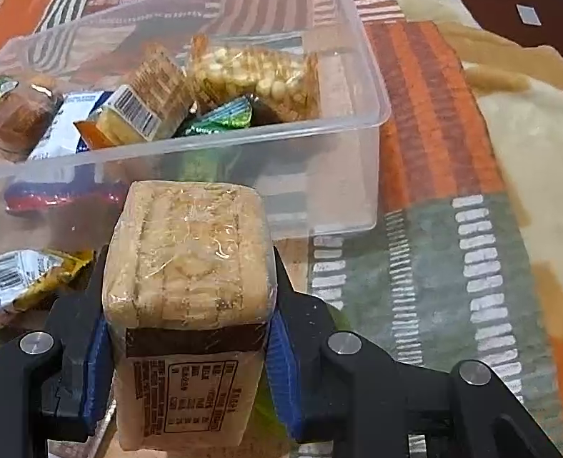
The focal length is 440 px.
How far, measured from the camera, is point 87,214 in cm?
19.2

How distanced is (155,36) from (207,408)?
0.250 metres

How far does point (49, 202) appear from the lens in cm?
18.4

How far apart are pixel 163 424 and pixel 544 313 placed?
5.75 inches

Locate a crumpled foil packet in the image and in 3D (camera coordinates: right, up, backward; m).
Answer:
(27, 271), at (-0.113, -0.023, -0.176)

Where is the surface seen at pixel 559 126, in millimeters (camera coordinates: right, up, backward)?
(167, 50, -218)

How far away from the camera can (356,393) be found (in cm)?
7.2

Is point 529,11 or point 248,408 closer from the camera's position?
point 248,408

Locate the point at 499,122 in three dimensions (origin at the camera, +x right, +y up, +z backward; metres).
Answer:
(0.122, 0.051, -0.217)

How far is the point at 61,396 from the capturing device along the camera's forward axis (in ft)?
0.218

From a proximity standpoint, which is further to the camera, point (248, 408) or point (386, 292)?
point (386, 292)

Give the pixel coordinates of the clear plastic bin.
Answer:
(349, 122)

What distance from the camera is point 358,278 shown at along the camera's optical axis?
191mm

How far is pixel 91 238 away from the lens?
0.692 ft

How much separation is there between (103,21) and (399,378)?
11.26 inches

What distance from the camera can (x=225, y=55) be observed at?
228 mm

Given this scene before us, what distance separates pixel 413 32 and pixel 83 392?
0.959 ft

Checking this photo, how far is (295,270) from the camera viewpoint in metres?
0.201

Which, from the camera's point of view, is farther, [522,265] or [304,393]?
[522,265]
